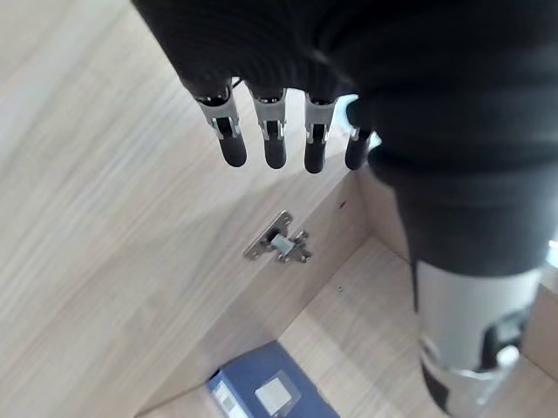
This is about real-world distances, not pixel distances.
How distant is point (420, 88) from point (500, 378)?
0.09 metres

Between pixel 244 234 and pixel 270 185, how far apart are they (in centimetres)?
7.1

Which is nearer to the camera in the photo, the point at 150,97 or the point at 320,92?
the point at 320,92

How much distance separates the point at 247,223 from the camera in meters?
0.34

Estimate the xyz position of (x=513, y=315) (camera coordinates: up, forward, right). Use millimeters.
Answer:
(-24, 73, 60)

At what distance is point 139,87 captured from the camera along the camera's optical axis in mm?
200

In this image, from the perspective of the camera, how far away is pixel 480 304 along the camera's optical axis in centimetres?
7.1

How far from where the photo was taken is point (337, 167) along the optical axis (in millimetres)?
406

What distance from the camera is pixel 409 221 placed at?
0.07m

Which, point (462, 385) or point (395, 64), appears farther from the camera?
point (462, 385)

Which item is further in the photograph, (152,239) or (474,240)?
(152,239)

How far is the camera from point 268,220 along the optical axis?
0.36 meters

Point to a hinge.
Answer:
[279,243]

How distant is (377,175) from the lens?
0.227ft

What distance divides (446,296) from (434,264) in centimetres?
1.1

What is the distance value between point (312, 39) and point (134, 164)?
0.669 ft

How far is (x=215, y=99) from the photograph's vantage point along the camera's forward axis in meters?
0.12

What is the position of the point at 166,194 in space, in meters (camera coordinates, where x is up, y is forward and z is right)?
(0.028, 0.251, -0.109)
